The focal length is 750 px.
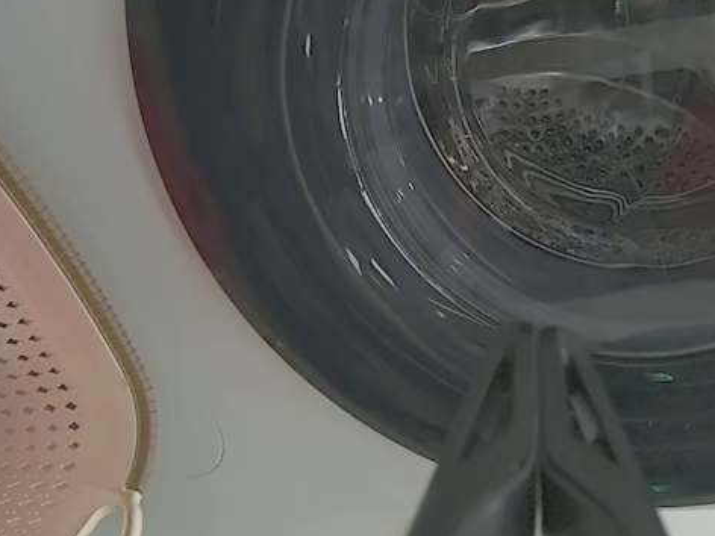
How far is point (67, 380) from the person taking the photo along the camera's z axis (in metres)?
0.467

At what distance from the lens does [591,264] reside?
41.5 cm

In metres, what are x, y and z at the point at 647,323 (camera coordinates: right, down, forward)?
(0.158, 0.033, 0.389)

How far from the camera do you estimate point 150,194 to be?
446 mm

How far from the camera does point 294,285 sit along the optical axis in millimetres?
404

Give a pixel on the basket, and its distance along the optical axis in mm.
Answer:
(81,361), 461 mm

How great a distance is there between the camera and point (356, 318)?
41.0 centimetres

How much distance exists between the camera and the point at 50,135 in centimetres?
43.7

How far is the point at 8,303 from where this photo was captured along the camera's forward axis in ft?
1.500

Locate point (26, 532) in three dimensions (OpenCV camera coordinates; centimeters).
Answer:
(-16.4, 13.5, 43.6)

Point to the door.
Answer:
[215,196]

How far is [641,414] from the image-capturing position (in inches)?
14.83
